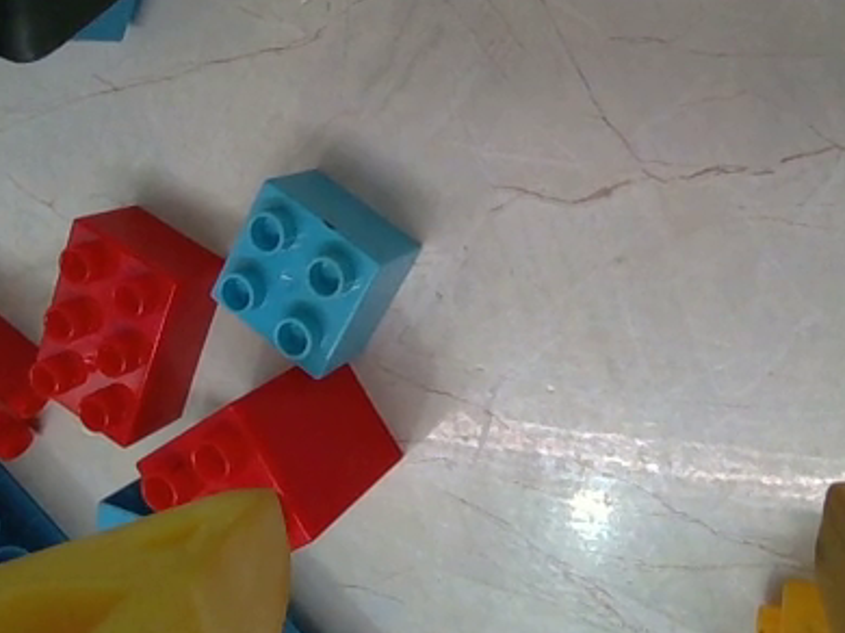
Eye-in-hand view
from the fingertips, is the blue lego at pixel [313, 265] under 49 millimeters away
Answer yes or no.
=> no
